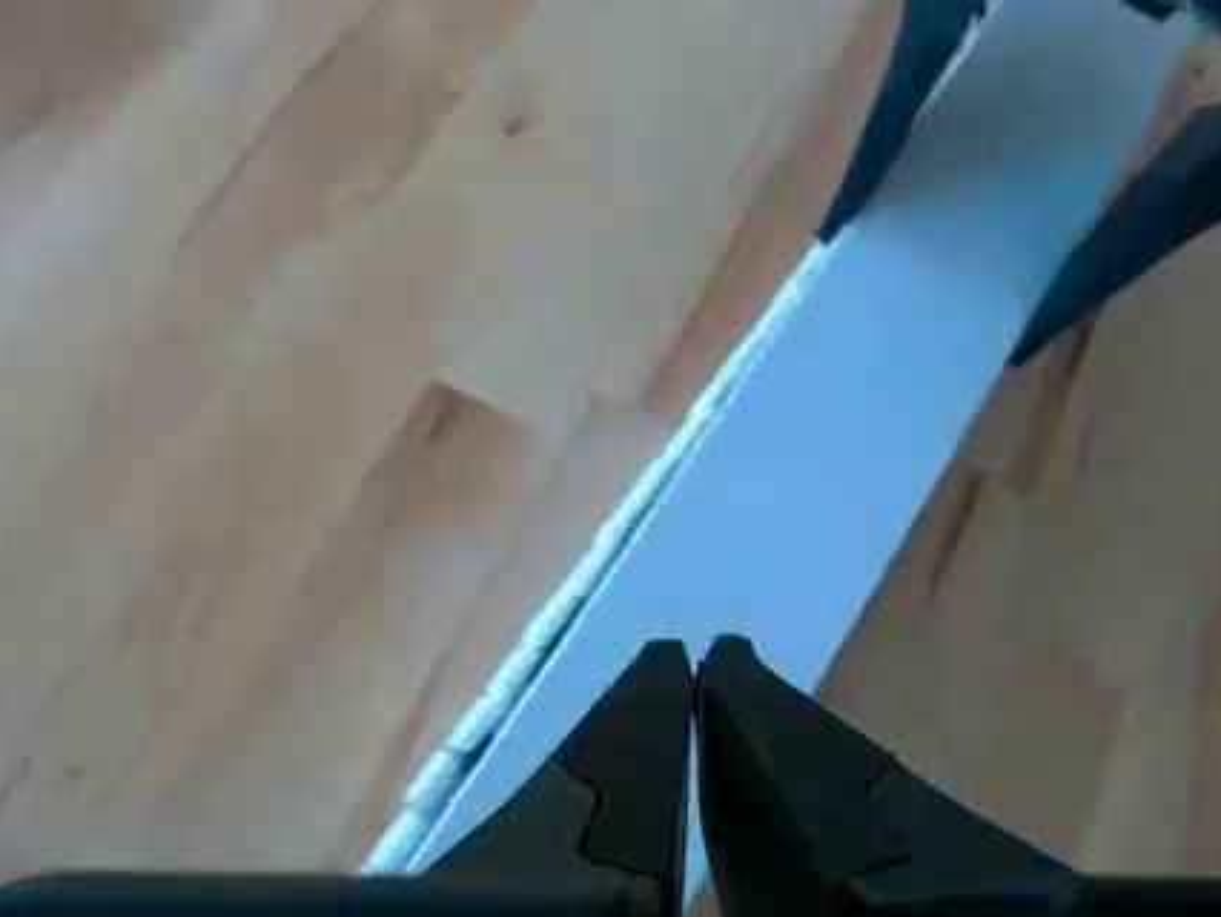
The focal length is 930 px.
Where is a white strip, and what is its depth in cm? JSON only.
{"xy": [766, 540], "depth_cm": 19.9}
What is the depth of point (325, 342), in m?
0.278
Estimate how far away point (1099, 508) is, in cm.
28.4
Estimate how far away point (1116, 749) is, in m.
0.260
